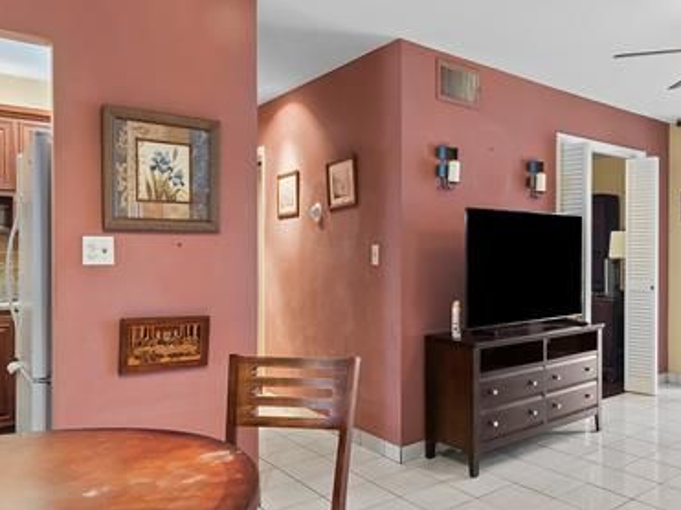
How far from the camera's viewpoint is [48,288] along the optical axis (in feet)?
9.44

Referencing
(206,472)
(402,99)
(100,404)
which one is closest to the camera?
(206,472)

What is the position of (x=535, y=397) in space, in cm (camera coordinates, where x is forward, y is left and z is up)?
(363, -127, -92)

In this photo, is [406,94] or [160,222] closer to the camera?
[160,222]

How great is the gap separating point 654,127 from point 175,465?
5.29 metres

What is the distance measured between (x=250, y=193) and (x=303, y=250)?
5.21ft

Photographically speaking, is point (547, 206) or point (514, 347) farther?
point (547, 206)

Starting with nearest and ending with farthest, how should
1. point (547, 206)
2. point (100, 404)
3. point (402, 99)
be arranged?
point (100, 404) < point (402, 99) < point (547, 206)

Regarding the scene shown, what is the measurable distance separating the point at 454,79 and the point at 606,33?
103 cm

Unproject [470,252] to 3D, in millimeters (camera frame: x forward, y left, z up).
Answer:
(3614, -837, 18)

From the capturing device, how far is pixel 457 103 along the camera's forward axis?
12.9 feet

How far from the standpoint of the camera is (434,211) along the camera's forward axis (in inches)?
151

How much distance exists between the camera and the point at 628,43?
11.3ft

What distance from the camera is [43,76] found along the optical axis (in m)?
5.43

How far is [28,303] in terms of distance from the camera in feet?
9.68

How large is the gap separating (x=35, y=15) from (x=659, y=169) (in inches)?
192

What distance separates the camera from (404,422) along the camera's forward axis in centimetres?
372

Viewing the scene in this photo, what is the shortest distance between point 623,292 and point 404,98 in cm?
307

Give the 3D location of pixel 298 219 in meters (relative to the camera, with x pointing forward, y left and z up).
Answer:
(4.91, 0.26, 0.28)

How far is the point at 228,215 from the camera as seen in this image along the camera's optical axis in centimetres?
322

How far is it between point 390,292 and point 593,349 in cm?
159

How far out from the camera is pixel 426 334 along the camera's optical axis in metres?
3.81

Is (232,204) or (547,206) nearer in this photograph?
(232,204)
